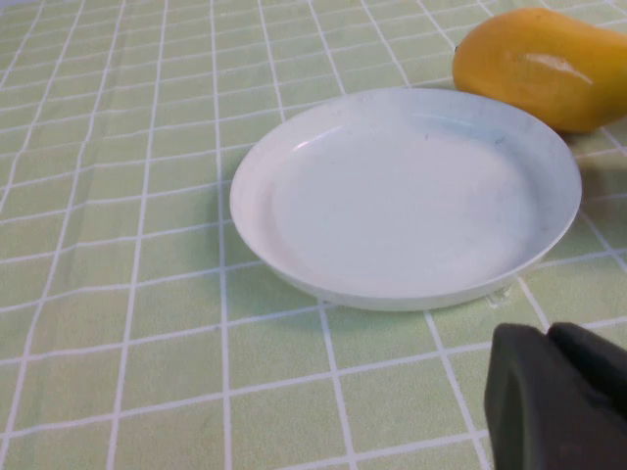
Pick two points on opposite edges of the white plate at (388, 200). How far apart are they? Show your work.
Real size ≈ 17.7 cm
Edge pixels: (230, 199), (579, 199)
Size in pixels = 579 - 230 = 349 px
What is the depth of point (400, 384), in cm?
24.6
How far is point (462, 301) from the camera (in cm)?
26.3
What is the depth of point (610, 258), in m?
0.280
